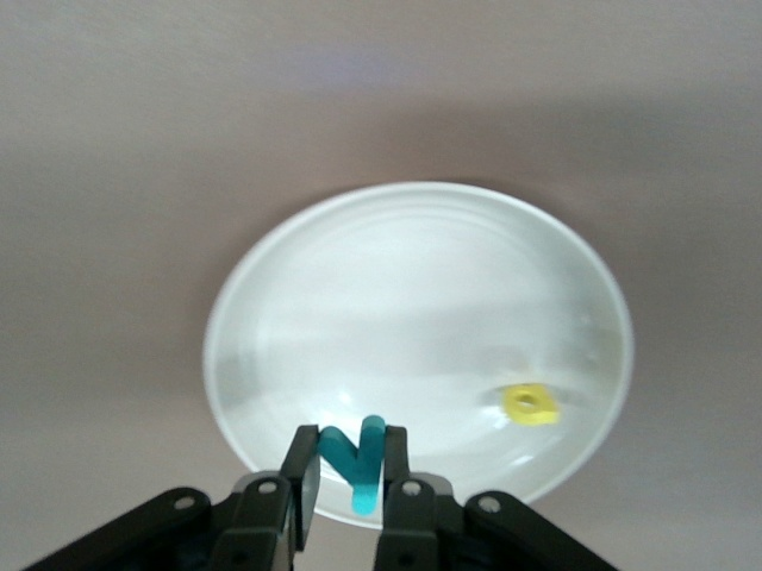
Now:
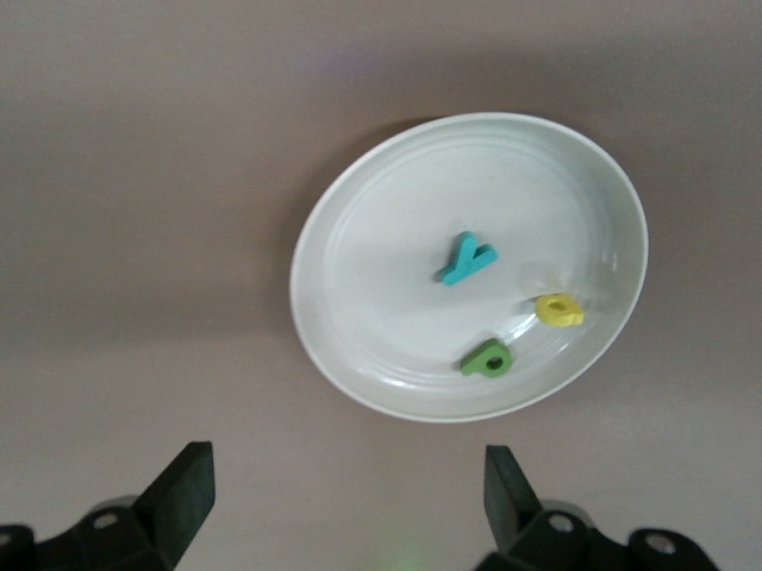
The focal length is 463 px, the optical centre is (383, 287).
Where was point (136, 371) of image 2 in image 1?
[53, 452]
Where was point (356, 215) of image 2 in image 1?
[286, 291]
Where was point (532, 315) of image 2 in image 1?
[500, 408]
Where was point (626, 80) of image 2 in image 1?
[597, 145]
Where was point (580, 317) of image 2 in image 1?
[554, 414]
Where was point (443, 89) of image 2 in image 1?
[382, 153]
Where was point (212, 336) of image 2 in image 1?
[136, 416]
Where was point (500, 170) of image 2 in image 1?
[452, 244]
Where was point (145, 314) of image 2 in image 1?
[61, 390]
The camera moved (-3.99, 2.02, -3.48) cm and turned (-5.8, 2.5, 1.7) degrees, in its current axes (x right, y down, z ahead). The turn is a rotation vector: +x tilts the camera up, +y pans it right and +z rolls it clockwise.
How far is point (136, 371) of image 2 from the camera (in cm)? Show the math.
Match in image 1: (53, 452)
Lens distortion: small
Corrected for the turn = (53, 452) rotated by (5.8, -2.5, -1.7) degrees = (37, 415)
Shift in x = 37 − 136 = -99 px
Pixels from centre = 37 − 383 = -346 px
Depth = (focal length × move right − pixels from centre × move ahead) ÷ shift = (463 × (-3.99) − (-346) × (-3.48)) ÷ (-99) = (-1847.37 − 1204.08) ÷ (-99) = -3051.45 ÷ (-99) = 30.8 cm
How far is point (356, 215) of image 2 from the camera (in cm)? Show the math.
Match in image 1: (286, 291)
Lens distortion: small
Corrected for the turn = (286, 291) rotated by (5.8, -2.5, -1.7) degrees = (264, 247)
Shift in x = 264 − 356 = -92 px
Pixels from centre = 264 − 383 = -119 px
Depth = (focal length × move right − pixels from centre × move ahead) ÷ shift = (463 × (-3.99) − (-119) × (-3.48)) ÷ (-92) = (-1847.37 − 414.12) ÷ (-92) = -2261.49 ÷ (-92) = 24.6 cm
